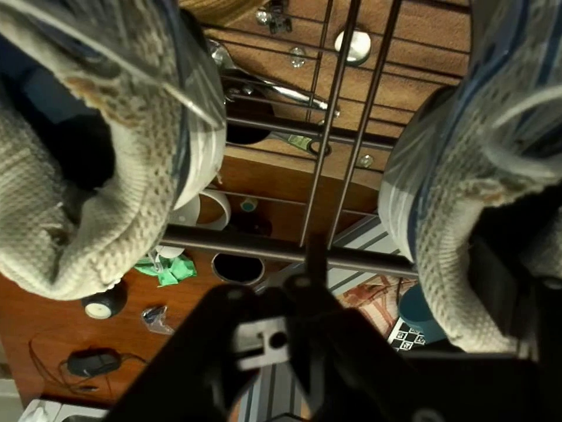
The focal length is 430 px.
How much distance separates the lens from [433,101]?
19.7 cm

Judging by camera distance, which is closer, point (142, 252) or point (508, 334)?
point (508, 334)

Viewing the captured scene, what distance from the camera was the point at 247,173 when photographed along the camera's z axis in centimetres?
60.3

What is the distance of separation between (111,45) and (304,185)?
1.661ft

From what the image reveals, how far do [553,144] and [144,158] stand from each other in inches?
4.91

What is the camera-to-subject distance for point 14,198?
6.30 inches

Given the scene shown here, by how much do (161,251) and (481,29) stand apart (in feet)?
1.540

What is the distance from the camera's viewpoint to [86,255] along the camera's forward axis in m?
0.151

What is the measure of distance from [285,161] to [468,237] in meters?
0.436

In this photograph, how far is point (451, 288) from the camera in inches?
6.22

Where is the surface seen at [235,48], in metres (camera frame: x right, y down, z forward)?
(-0.050, -0.181, 0.488)

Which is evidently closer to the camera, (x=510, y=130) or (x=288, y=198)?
(x=510, y=130)

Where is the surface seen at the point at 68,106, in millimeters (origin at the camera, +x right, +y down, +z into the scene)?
(-88, -43, 188)

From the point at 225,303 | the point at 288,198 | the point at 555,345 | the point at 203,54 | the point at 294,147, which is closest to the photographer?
the point at 555,345

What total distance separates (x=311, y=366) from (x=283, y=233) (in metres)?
0.558

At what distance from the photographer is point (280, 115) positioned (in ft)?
1.740

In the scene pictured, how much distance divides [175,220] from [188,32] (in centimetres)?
45.2

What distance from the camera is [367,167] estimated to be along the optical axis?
22.38 inches

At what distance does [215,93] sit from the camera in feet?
0.642

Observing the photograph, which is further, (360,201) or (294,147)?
(360,201)

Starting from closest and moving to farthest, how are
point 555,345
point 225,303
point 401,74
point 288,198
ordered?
point 555,345
point 225,303
point 401,74
point 288,198

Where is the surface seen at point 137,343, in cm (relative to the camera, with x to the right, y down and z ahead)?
(-27.3, 25.5, 85.2)

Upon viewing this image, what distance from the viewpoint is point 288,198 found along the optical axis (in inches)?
24.52
